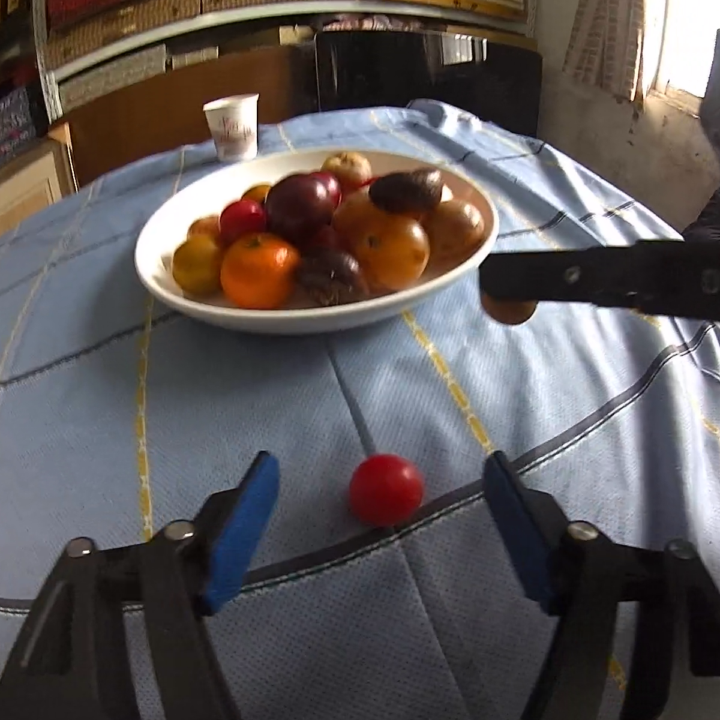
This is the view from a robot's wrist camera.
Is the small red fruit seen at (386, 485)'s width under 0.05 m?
yes
